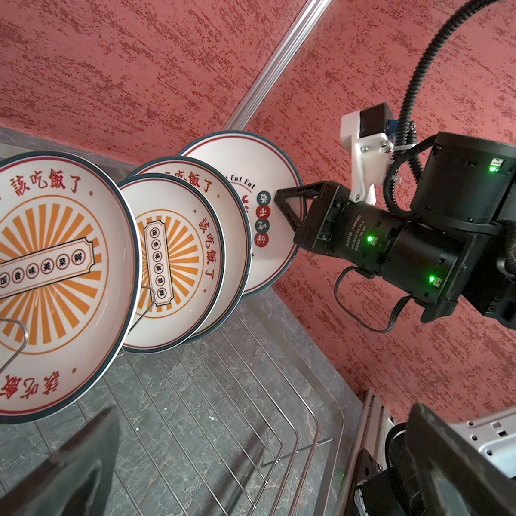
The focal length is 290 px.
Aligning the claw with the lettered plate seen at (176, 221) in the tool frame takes 9.2 centimeters left and 2.3 centimeters down.
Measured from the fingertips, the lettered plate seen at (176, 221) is 26.0 centimeters away.
